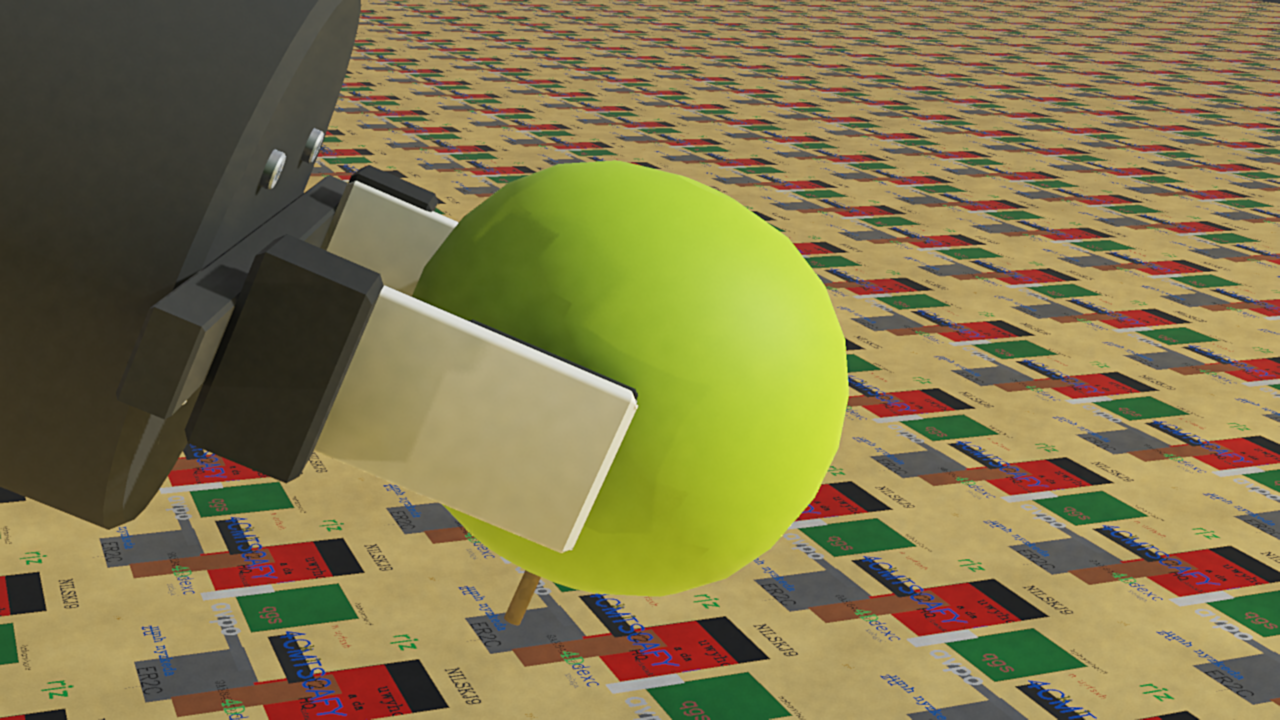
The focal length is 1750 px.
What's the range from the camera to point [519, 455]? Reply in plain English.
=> It's roughly 20.7 cm from the lens.
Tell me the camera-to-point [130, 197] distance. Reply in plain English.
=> 19.7 cm or so.
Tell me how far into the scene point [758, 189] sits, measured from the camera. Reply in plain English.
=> Around 211.7 cm.
